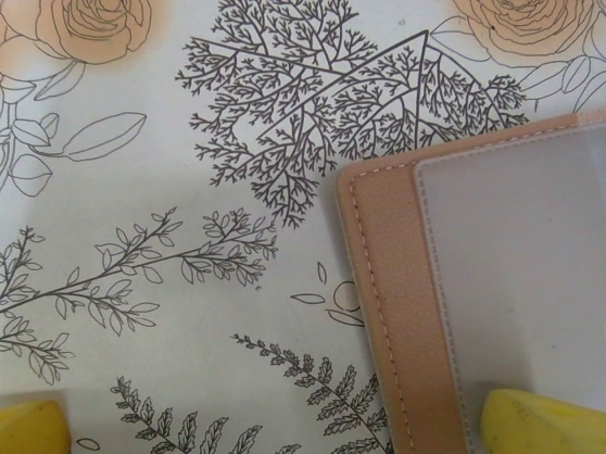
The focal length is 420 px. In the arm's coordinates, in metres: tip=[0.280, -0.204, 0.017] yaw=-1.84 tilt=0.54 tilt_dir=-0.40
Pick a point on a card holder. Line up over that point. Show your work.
Card holder: pixel (477, 234)
Spot straight below the gripper: (269, 412)
Error right in the picture ≈ 0.051 m
Error up in the picture ≈ 0.041 m
Picture right, in the arm's axes = (cos(yaw), sin(yaw)) = (cos(-1.84), sin(-1.84)) = (-0.266, -0.964)
Picture up, in the arm's axes = (-sin(yaw), cos(yaw)) = (0.964, -0.266)
Move = error right × picture right + error up × picture up = 0.051 × (-0.266, -0.964) + 0.041 × (0.964, -0.266) = (0.026, -0.060) m
Goal = tip + move = (0.280, -0.204) + (0.026, -0.060) = (0.306, -0.264) m
Length of the move = √(0.026² + (-0.060)²) = 0.065 m
Lined up already (within 0.02 m)? 0.065 ≥ 0.02, so no
